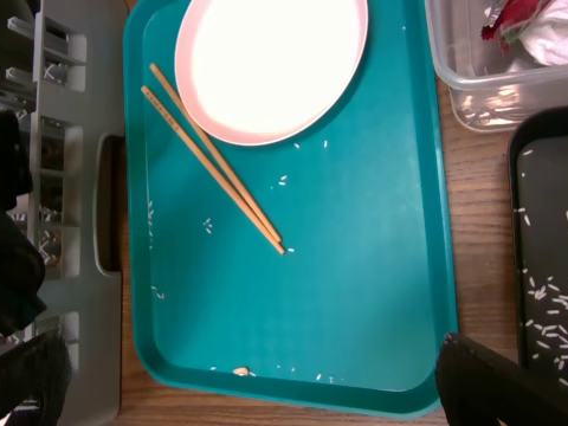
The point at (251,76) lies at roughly 359 millimetres from the camera.
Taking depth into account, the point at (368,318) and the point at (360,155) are 131 millimetres apart.
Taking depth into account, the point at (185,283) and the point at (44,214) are 150 millimetres apart.
